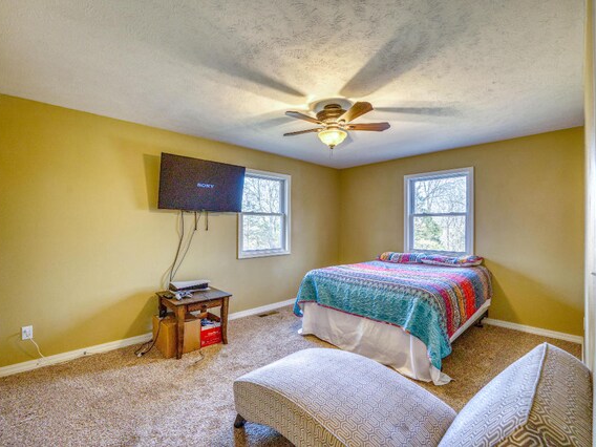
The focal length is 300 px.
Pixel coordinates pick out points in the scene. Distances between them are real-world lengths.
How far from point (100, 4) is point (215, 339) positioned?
2.90 m

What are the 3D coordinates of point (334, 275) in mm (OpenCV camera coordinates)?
(393, 573, 3306)

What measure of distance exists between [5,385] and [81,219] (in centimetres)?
145

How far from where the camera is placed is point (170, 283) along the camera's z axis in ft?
10.7

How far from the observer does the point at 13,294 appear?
2473mm

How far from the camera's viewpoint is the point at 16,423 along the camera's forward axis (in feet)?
6.09

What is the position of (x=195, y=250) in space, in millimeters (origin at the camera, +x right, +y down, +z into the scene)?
(-1270, 331, 3635)

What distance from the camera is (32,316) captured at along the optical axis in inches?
101

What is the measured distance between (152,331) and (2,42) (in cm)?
275

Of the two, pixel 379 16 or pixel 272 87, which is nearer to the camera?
pixel 379 16

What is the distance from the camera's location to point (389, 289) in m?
2.80

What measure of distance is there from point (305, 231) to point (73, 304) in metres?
3.26

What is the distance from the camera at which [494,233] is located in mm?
3923

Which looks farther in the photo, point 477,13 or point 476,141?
point 476,141

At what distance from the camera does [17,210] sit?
249cm

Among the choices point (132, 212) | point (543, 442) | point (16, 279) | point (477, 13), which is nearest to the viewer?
point (543, 442)

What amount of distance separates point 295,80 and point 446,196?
3093mm

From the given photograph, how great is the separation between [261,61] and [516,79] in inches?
74.4

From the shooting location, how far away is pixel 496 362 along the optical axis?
2840 mm

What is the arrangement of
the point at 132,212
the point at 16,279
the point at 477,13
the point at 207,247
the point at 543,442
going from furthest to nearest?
1. the point at 207,247
2. the point at 132,212
3. the point at 16,279
4. the point at 477,13
5. the point at 543,442

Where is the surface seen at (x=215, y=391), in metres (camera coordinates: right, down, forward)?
(-0.64, 1.31, 2.29)

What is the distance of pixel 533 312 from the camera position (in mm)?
3663

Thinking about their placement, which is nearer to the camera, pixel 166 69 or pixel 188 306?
pixel 166 69
